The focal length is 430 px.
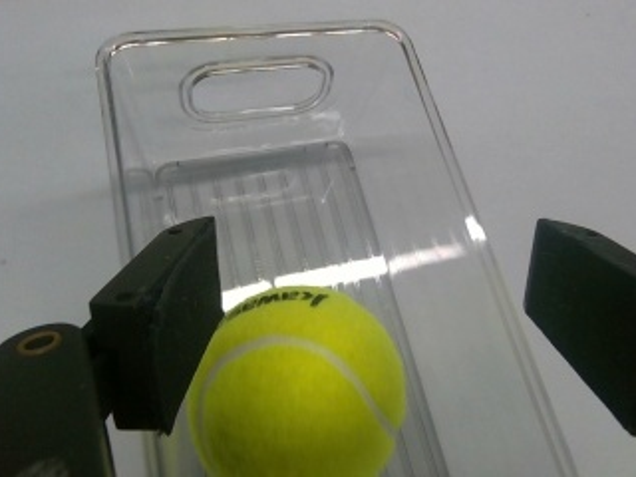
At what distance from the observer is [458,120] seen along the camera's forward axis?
240mm

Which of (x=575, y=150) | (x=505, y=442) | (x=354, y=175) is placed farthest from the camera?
(x=575, y=150)

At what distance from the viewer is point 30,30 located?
22.4cm

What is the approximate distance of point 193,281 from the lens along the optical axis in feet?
0.275

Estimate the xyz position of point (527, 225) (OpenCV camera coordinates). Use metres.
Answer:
(0.111, -0.007, 0.224)

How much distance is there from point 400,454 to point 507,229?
12.2 centimetres

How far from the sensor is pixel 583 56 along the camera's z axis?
27.0 centimetres

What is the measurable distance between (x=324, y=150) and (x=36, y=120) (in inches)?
5.47

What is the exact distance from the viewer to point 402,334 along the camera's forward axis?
19.7 cm

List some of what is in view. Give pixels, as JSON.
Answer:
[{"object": "yellow-green tennis ball", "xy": [297, 390]}, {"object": "clear plastic tray", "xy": [251, 36]}]

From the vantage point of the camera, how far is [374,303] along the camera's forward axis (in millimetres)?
200

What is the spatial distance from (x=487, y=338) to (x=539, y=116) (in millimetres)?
139

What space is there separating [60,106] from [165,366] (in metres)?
0.192

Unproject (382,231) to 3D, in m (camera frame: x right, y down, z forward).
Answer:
(0.032, -0.003, 0.212)

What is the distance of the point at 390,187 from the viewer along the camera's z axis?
22.0cm

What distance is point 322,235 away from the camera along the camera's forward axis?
207mm

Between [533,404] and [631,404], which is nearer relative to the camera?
[631,404]

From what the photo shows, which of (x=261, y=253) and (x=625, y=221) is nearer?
(x=261, y=253)
